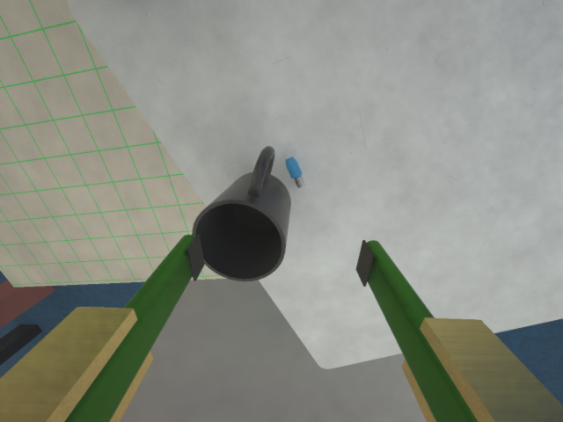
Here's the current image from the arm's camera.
How far forward, along the gripper's axis, is the mug from the tips of the jaws (mm)?
113 millimeters.
How far forward, along the gripper's axis, is the plug from the tips of the jaws (mm)?
107 millimeters.
How far forward, along the gripper's axis, is pixel (272, 68) from the tips of the jaws (mm)?
126 millimeters.
How far forward, along the gripper's axis, is pixel (558, 11) from the tips of the jaws (mm)?
110 millimeters.
How far forward, along the gripper's axis, is pixel (487, 281) from the tips of the jaws (mm)?
97 millimeters.
